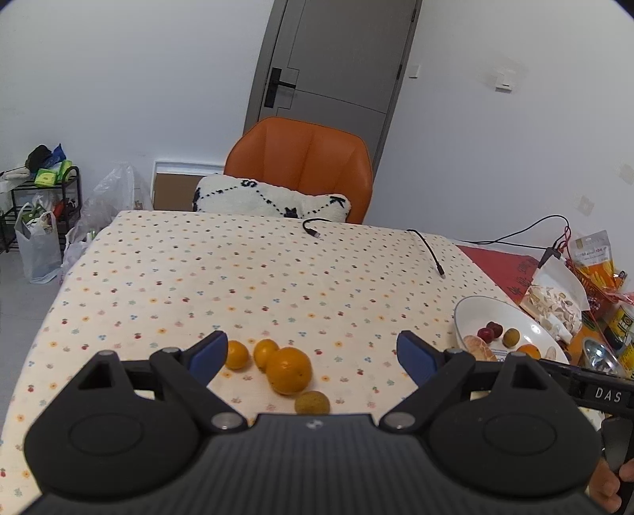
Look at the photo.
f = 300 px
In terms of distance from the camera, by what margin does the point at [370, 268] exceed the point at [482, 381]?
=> 0.38m
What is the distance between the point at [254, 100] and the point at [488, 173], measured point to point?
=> 1.25m
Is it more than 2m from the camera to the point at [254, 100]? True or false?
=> false
